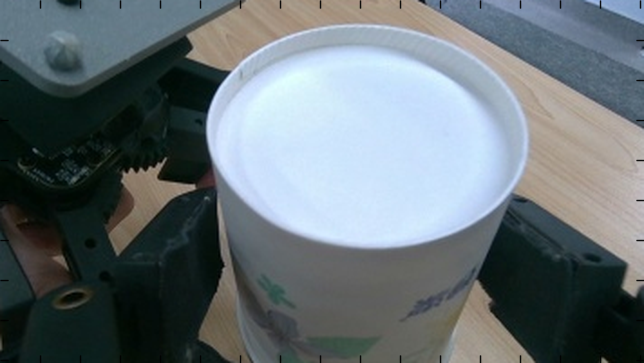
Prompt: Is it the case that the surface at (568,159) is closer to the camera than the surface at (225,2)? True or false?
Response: false

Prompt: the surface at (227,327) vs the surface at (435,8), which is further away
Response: the surface at (435,8)

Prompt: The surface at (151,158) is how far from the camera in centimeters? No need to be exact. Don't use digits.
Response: fourteen centimetres

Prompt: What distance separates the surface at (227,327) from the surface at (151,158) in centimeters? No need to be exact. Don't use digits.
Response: thirteen centimetres

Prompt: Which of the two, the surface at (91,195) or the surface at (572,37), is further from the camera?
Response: the surface at (572,37)

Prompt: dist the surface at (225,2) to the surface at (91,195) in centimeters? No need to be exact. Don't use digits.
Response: seven centimetres

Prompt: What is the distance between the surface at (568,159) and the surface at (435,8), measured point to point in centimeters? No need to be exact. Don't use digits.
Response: one hundred fifty-five centimetres

